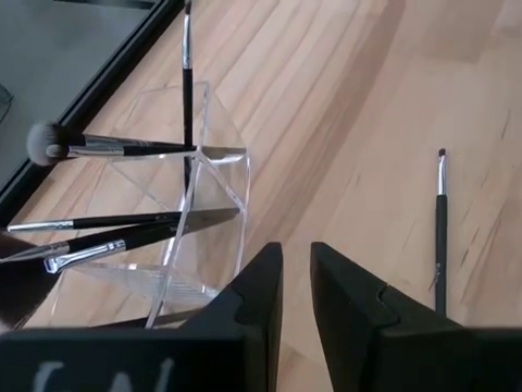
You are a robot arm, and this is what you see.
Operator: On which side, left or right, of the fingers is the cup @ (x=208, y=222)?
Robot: Left.
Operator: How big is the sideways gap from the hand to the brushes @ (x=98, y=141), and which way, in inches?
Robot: 4.1 inches to the left.
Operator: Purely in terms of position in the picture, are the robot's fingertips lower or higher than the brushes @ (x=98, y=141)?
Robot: Lower.
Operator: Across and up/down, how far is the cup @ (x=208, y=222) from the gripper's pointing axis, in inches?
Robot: 1.9 inches to the left and 1.6 inches down.
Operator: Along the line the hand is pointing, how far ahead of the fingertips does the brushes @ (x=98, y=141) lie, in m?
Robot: 0.099 meters.
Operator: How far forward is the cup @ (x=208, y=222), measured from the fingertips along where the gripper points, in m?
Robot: 0.121 meters.
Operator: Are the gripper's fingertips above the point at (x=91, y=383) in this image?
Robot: Yes.
